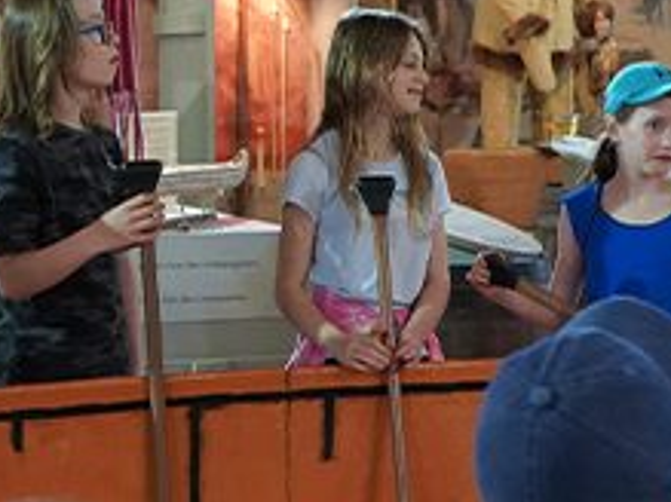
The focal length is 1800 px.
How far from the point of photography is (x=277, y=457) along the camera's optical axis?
301 cm

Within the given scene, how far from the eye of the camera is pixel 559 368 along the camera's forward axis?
144 cm

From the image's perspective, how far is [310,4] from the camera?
343 inches

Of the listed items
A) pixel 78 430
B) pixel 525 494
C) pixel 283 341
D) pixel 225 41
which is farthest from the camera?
pixel 225 41

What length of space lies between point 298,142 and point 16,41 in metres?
5.99

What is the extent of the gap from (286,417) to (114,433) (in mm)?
300

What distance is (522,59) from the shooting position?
845cm

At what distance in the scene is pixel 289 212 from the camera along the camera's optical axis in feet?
10.7

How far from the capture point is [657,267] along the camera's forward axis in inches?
132

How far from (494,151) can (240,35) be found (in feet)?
5.88

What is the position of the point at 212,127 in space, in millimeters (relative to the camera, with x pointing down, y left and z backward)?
(-581, 573, -8383)

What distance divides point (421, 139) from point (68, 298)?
29.3 inches

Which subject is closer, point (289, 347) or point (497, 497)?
point (497, 497)

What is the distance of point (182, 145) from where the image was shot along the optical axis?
27.4ft

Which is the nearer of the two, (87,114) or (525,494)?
(525,494)

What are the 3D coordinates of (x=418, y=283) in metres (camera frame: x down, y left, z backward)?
(0.06, -0.15, -3.31)

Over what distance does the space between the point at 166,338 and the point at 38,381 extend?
109 cm

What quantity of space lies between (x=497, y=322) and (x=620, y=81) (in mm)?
1272

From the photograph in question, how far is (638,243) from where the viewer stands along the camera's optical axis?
337cm

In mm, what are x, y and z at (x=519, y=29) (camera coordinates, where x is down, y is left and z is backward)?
(-1000, -821, -8189)

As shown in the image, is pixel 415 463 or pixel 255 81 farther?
pixel 255 81

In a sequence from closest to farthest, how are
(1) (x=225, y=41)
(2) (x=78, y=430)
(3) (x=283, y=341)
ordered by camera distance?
(2) (x=78, y=430) → (3) (x=283, y=341) → (1) (x=225, y=41)

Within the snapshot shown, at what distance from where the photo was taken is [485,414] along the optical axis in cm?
147
